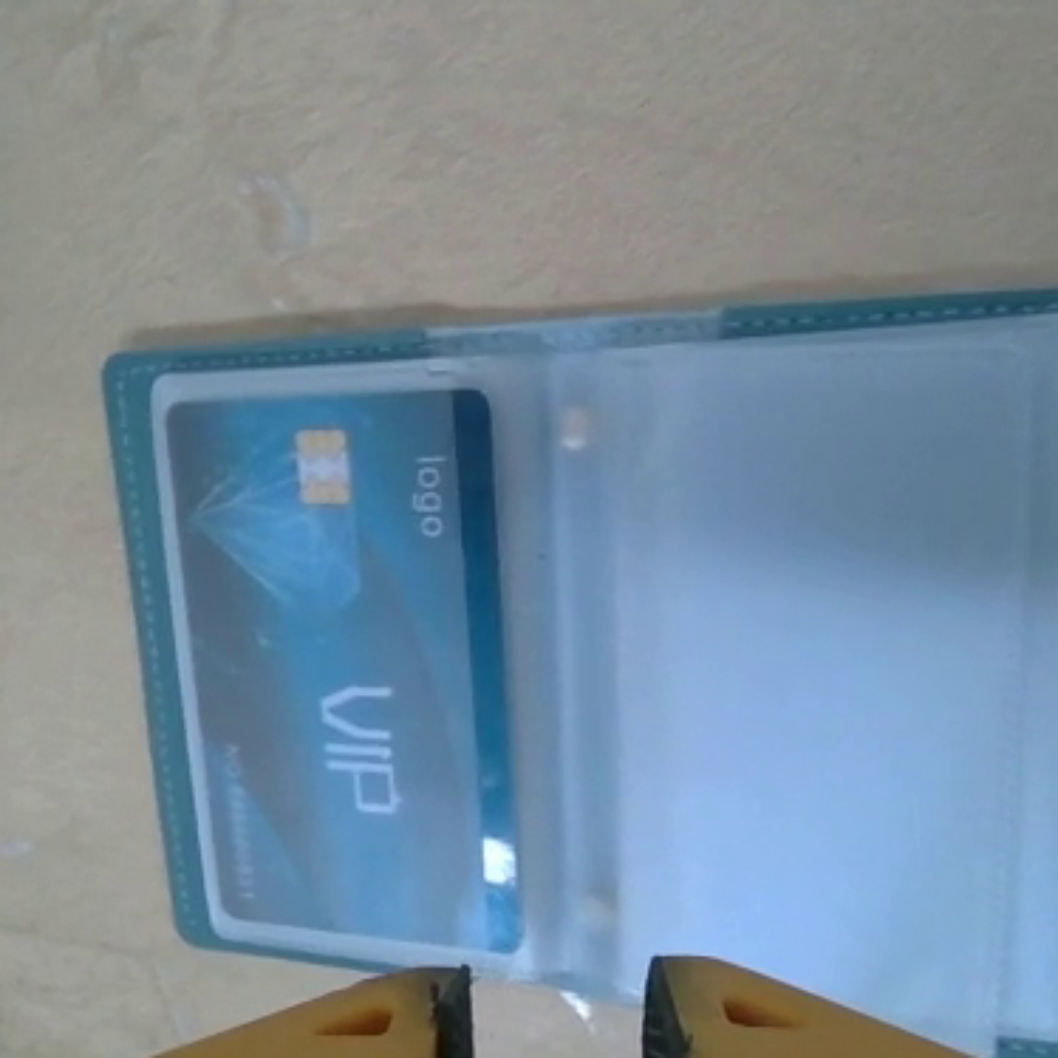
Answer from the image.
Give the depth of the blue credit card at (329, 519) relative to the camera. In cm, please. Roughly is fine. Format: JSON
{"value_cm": 17}
